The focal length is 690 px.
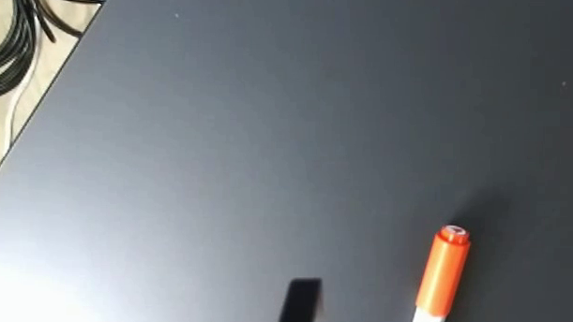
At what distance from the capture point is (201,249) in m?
0.39

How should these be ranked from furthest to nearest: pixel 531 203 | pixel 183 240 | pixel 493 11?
pixel 183 240 → pixel 531 203 → pixel 493 11

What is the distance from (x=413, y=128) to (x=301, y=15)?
0.259ft

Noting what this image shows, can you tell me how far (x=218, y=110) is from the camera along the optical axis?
1.205 ft

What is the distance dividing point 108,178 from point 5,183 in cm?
5.6

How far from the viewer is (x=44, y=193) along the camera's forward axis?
39.4 cm

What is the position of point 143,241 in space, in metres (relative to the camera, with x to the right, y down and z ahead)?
(-0.078, 0.045, 0.394)

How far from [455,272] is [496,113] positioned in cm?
8.7

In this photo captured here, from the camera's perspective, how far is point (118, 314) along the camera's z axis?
40.9 centimetres

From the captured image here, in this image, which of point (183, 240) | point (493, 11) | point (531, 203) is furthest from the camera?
point (183, 240)

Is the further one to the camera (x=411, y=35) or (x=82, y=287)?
(x=82, y=287)

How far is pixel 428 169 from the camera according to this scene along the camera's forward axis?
359 millimetres

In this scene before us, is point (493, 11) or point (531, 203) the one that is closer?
point (493, 11)

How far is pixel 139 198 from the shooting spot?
38.7 cm

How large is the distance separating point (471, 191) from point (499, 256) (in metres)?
0.04

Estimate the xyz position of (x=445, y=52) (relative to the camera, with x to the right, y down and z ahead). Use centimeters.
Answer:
(8.0, -5.4, 34.1)

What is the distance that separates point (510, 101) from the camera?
34.3cm

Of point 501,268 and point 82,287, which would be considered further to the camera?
point 82,287

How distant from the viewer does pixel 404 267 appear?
0.38 m

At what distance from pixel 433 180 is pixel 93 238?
0.625 ft

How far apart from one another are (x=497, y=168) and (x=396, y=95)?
0.218ft

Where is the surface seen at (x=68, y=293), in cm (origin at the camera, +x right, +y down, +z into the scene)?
(-12.3, 7.7, 40.9)

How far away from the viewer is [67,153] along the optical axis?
15.19 inches
